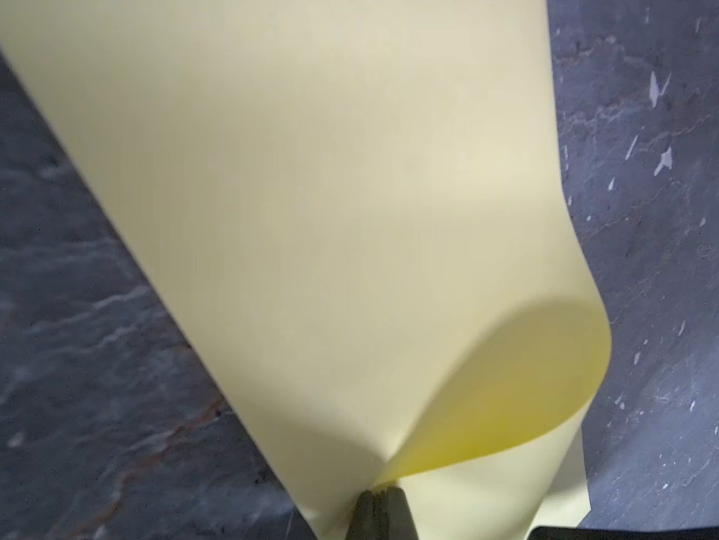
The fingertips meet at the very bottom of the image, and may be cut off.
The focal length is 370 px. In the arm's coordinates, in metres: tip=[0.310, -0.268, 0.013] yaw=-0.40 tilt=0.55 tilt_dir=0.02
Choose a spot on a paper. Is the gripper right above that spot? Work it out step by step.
Paper: at (311, 148)
Where the gripper would land: (371, 508)
Gap right in the picture ≈ -0.014 m
Gap up in the picture ≈ 0.082 m
Picture right, in the arm's axes = (cos(yaw), sin(yaw)) = (cos(-0.40), sin(-0.40)) = (0.921, -0.389)
Picture up, in the arm's axes = (-sin(yaw), cos(yaw)) = (0.389, 0.921)
Move = gap right × picture right + gap up × picture up = -0.014 × (0.921, -0.389) + 0.082 × (0.389, 0.921) = (0.019, 0.081) m
Goal = tip + move = (0.310, -0.268) + (0.019, 0.081) = (0.329, -0.187) m
Distance to move = √(0.019² + 0.081²) = 0.083 m
Lined up (within 0.02 m)? 0.083 ≥ 0.02, so no
